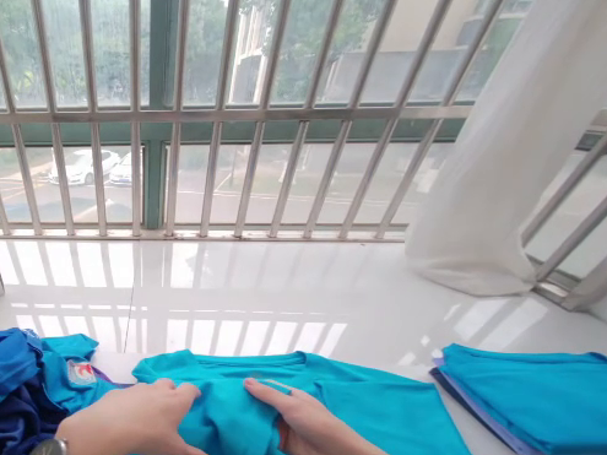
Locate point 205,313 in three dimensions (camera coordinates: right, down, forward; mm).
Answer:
(-314, 389, 1337)

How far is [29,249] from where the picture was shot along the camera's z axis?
0.999 m

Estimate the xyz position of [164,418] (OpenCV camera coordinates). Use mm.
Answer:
(-95, 196, 259)

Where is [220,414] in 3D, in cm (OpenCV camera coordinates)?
(-6.4, 23.3, 33.6)

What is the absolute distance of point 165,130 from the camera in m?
1.024

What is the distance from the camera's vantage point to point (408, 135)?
3.841 ft

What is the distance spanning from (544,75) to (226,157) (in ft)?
1.922

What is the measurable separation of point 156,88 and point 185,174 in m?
0.266

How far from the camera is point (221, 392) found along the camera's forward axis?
370mm

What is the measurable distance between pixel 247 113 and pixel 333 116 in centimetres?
19.4

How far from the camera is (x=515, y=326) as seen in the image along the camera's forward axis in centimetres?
110.0

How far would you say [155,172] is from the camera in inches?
41.33

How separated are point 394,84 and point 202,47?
0.432 meters

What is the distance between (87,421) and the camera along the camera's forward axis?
0.696 feet

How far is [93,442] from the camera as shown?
197 mm

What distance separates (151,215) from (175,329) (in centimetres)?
61.9

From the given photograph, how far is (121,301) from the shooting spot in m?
1.232

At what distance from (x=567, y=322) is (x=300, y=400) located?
0.850 meters
